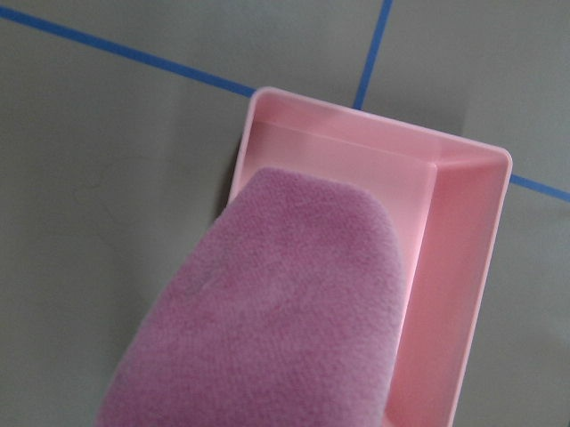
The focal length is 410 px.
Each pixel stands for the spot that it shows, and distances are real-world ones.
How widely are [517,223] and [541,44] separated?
0.710 ft

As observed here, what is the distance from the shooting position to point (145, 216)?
1.348ft

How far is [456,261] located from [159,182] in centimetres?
31.0

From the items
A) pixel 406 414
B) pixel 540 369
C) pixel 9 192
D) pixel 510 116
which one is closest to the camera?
pixel 9 192

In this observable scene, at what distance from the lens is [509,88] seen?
485 millimetres

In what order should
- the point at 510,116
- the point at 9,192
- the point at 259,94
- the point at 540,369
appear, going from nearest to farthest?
the point at 259,94 < the point at 9,192 < the point at 510,116 < the point at 540,369

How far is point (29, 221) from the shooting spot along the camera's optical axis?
15.33 inches

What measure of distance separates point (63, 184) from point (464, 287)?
399 millimetres

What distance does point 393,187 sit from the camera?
462 millimetres

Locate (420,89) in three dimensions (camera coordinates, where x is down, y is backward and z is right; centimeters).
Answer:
(-13.8, -46.1, 15.1)

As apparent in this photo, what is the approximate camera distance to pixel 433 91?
1.523 ft

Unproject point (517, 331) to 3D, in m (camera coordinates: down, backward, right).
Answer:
(0.150, -0.517, 0.292)

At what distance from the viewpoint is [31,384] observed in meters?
0.40

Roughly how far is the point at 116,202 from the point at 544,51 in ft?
1.70

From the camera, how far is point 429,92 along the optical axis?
1.521 feet

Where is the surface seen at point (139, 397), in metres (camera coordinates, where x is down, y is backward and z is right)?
(0.056, -0.123, -0.044)

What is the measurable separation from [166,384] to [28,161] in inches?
13.63

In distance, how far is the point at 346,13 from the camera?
1.430 feet

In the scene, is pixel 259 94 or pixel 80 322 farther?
pixel 80 322

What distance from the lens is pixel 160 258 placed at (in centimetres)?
41.7

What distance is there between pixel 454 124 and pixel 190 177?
0.996 ft

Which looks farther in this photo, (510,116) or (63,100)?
(510,116)

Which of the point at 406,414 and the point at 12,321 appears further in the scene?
the point at 406,414
